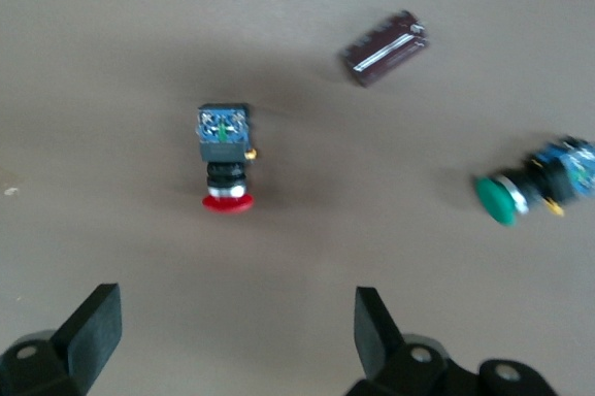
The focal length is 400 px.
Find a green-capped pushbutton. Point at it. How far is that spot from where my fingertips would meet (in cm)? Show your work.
Where the fingertips would meet: at (241, 295), depth ~ 16.4 cm
Green-capped pushbutton: at (497, 200), depth ~ 28.8 cm
Forward = object depth - fingertip depth = 28.8 - 16.4 = 12.4 cm
Right of the fingertips ~ 17.8 cm
Down from the fingertips ~ -2.3 cm
Distance = sqrt(forward**2 + right**2 + down**2) = sqrt(12.4**2 + 17.8**2 + (-2.3)**2) = 21.8 cm
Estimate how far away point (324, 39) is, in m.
0.284
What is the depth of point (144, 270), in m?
0.347
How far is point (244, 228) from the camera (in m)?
0.330
